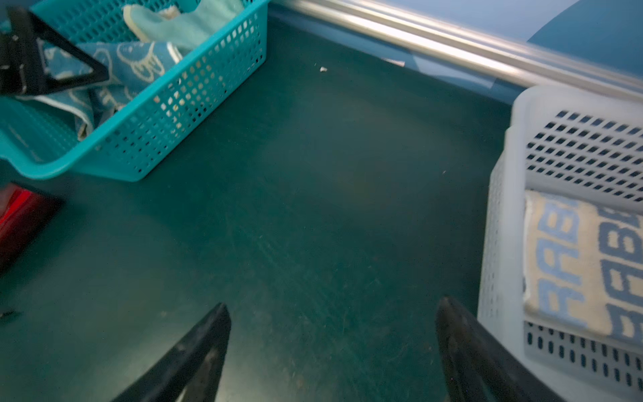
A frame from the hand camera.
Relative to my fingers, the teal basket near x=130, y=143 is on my left.
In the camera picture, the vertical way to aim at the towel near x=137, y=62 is up.
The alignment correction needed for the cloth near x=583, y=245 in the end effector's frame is 11.0in right and 2.9in down.
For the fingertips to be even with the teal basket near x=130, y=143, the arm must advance 7.7in.
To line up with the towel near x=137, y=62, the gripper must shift left.
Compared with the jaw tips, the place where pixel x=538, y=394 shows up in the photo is lower.
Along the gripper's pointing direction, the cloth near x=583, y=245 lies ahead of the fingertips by 4.7in.
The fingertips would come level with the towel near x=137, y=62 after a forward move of 10.5in.
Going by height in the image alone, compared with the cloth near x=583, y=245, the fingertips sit lower.
